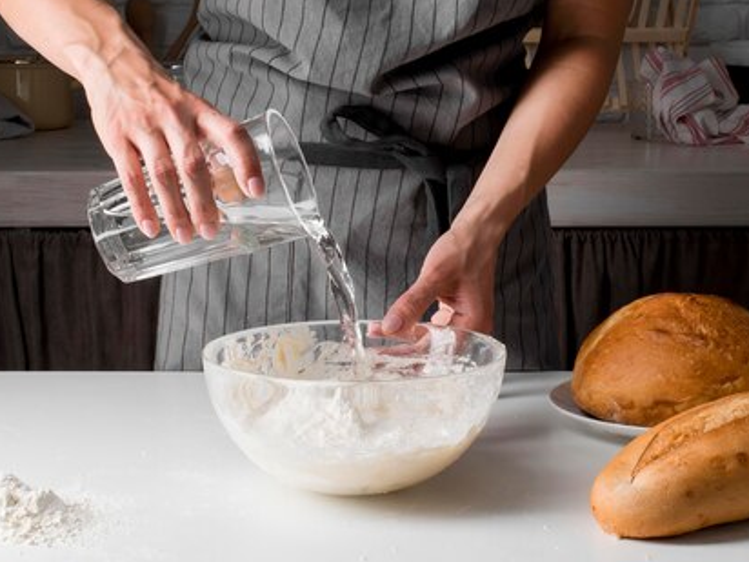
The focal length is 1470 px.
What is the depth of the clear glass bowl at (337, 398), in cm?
86.2
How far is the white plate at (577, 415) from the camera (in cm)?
100.0
